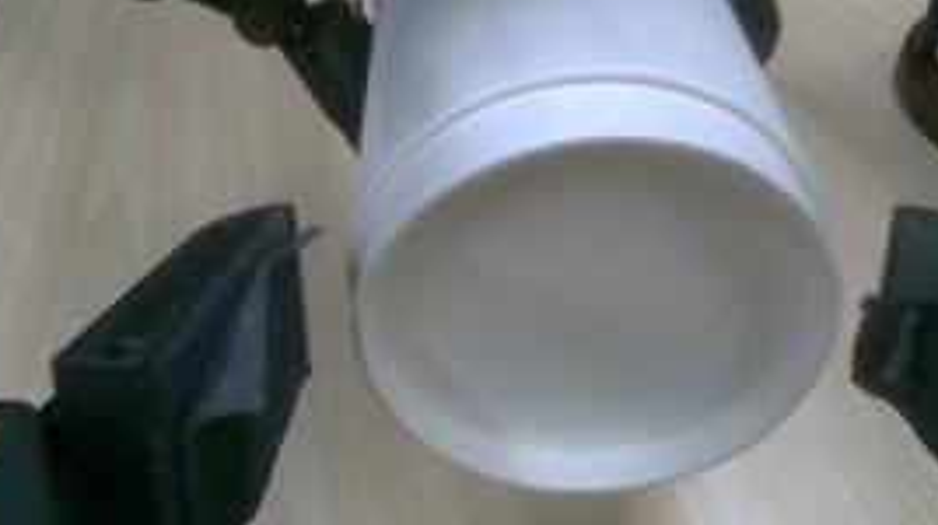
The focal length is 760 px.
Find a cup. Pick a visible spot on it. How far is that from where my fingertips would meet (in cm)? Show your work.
Where the fingertips would meet: pixel (580, 237), depth: about 11.2 cm
Cup: pixel (586, 148), depth: about 7.6 cm
Ahead = object depth - fingertip depth = 7.6 - 11.2 = -3.6 cm
Right of the fingertips: about -0.2 cm
Down from the fingertips: about -1.1 cm
Total distance = sqrt(ahead^2 + right^2 + down^2) = sqrt((-3.6)^2 + (-0.2)^2 + (-1.1)^2) = 3.8 cm
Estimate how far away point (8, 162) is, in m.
0.25
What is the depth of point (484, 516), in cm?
16.1
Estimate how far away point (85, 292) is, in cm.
21.0
